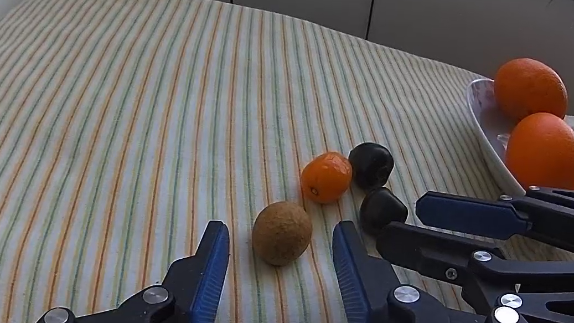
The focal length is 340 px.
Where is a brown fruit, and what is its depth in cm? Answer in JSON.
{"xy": [283, 225], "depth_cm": 13.6}
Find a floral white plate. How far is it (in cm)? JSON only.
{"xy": [492, 126], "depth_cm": 25.9}
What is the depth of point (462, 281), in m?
0.10
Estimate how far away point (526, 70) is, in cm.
22.3
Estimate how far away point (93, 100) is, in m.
0.17
